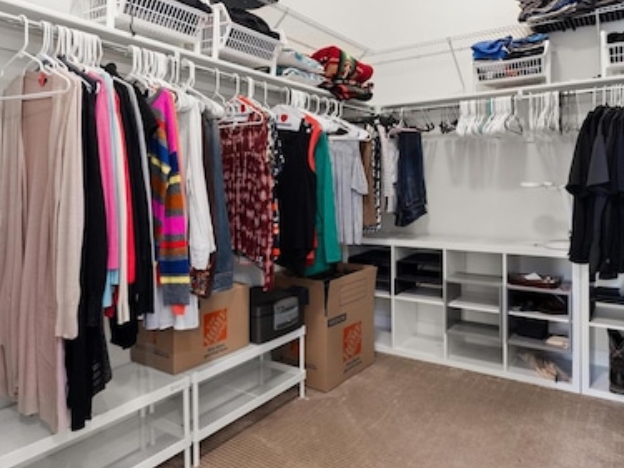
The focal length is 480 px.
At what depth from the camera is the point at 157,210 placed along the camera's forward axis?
1.70 meters

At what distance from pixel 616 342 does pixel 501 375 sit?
0.64m

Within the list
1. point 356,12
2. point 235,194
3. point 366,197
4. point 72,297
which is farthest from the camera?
point 356,12

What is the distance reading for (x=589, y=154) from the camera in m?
2.45

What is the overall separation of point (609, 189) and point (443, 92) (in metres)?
1.46

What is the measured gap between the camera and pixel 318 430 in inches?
91.9

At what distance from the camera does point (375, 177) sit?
3019 mm

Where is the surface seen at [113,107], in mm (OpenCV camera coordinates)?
(-632, -406, 1493)

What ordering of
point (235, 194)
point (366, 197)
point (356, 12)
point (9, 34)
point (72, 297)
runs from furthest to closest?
1. point (356, 12)
2. point (366, 197)
3. point (235, 194)
4. point (9, 34)
5. point (72, 297)

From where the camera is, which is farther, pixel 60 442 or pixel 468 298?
pixel 468 298

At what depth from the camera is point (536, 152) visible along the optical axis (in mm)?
3116

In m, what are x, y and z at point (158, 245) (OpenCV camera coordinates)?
(-0.55, 0.04, 1.71)

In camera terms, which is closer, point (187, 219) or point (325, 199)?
point (187, 219)

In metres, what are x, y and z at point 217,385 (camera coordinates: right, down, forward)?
(-0.49, 0.78, 2.57)

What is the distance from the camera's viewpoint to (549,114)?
2.79 meters

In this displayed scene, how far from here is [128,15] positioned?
179cm

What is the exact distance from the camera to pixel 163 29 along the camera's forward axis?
1938 mm

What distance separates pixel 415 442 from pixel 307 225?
1.08m

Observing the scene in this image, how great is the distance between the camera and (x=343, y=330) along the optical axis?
9.27 ft

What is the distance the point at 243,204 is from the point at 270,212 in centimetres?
14

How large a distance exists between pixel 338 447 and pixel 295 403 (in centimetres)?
46

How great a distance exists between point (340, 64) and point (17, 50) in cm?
176
